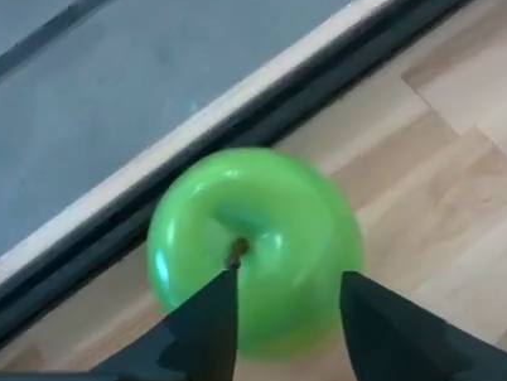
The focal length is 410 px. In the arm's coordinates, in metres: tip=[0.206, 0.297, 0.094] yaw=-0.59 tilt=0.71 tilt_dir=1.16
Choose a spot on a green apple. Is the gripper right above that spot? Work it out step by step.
Green apple: at (256, 244)
Where the gripper would land: (295, 300)
Offset right in the picture ≈ -0.013 m
Offset up in the picture ≈ 0.019 m
Picture right, in the arm's axes = (cos(yaw), sin(yaw)) = (cos(-0.59), sin(-0.59)) = (0.831, -0.556)
Picture up, in the arm's axes = (-sin(yaw), cos(yaw)) = (0.556, 0.831)
Move = offset right × picture right + offset up × picture up = -0.013 × (0.831, -0.556) + 0.019 × (0.556, 0.831) = (0.000, 0.023) m
New position = tip + move = (0.206, 0.297) + (0.000, 0.023) = (0.206, 0.320) m
Distance to move = √(0.000² + 0.023²) = 0.023 m
Lined up (within 0.02 m)? 0.023 ≥ 0.02, so no
